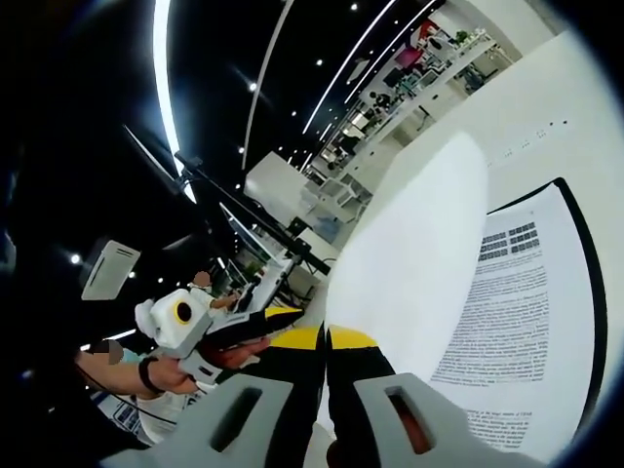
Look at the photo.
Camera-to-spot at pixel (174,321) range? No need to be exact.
About 0.17 m from the camera.
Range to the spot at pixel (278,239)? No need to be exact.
Approximately 0.69 m.
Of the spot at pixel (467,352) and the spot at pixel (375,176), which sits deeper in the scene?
The more distant is the spot at pixel (375,176).
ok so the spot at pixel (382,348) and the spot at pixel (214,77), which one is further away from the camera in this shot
The spot at pixel (214,77) is deeper.
